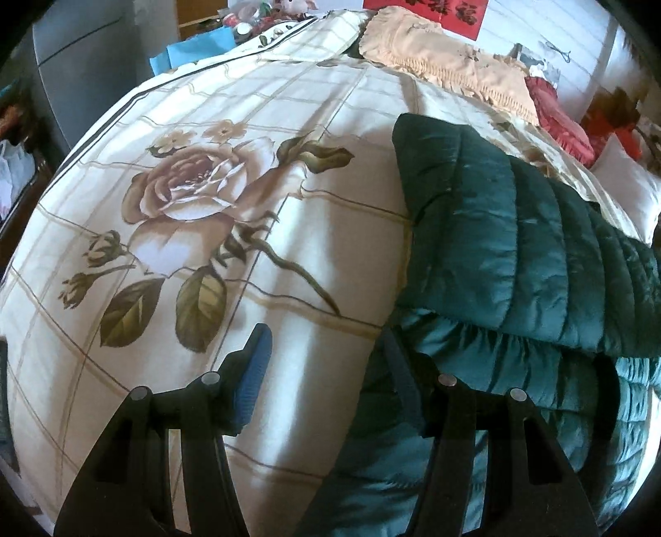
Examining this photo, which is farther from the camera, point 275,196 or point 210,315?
point 275,196

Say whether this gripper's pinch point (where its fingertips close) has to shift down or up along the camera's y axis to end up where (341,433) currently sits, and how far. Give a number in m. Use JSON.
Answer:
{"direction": "down", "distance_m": 0.053}

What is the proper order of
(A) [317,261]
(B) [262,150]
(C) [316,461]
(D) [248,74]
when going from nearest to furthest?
(C) [316,461] < (A) [317,261] < (B) [262,150] < (D) [248,74]

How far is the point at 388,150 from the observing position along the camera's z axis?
0.242 meters

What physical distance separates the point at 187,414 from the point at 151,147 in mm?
322

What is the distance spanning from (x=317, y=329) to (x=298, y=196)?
0.104 metres

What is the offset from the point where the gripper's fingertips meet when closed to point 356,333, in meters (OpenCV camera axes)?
(0.018, 0.003, 0.018)

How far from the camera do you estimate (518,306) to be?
0.373 ft

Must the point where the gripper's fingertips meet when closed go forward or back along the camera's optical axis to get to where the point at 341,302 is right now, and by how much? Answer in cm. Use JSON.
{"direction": "forward", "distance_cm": 2.7}

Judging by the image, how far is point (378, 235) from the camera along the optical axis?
185 mm

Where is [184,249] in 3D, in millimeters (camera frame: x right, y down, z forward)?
(-106, -16, 169)

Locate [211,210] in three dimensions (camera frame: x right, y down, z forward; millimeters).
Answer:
(-94, -49, 189)

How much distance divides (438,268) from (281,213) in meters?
0.113

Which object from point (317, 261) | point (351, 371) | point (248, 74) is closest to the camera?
point (351, 371)

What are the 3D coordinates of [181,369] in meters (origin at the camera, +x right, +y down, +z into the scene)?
(-0.087, 0.060, 0.127)

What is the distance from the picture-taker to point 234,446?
0.352 feet

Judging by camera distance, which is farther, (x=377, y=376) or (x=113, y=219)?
(x=113, y=219)

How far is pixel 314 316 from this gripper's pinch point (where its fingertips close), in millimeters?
23

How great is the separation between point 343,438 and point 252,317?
8.7 cm

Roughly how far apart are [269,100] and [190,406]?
369mm

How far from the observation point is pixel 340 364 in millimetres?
138

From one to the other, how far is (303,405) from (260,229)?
0.117 meters

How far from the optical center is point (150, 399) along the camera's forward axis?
6.2cm

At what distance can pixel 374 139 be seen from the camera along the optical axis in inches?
9.84

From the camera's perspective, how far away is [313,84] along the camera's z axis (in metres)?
0.340

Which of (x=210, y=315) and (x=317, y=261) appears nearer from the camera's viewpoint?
(x=210, y=315)

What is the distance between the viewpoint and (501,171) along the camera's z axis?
0.150 meters
